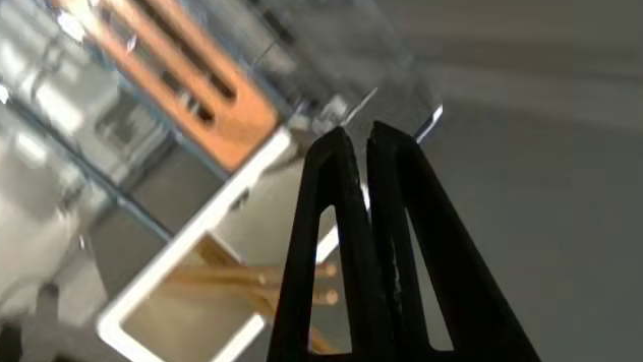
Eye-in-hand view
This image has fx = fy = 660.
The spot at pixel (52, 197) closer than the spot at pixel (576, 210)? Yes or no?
no
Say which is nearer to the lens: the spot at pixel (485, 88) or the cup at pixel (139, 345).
the cup at pixel (139, 345)
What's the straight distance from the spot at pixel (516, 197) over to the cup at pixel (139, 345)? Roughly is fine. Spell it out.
twenty-two centimetres
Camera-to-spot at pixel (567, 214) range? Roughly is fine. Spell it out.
thirty-three centimetres
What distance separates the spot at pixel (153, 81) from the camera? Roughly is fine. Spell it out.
thirty-four centimetres
